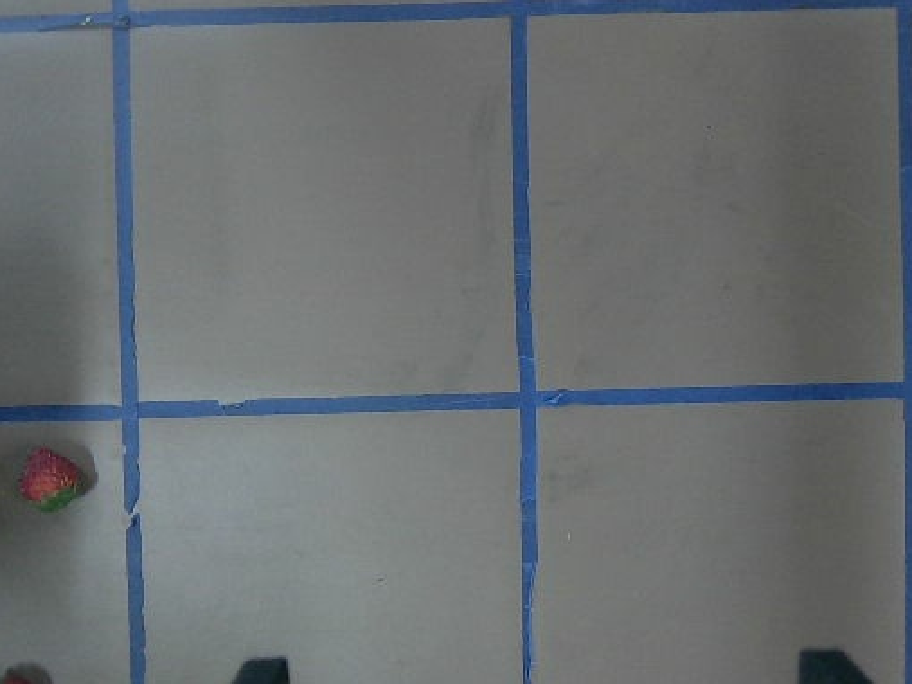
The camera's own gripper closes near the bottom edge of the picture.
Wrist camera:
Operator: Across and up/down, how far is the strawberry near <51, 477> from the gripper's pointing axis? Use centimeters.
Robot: 26.2 centimeters left, 3.7 centimeters down
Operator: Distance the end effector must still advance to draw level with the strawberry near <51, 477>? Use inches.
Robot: 12.6 inches
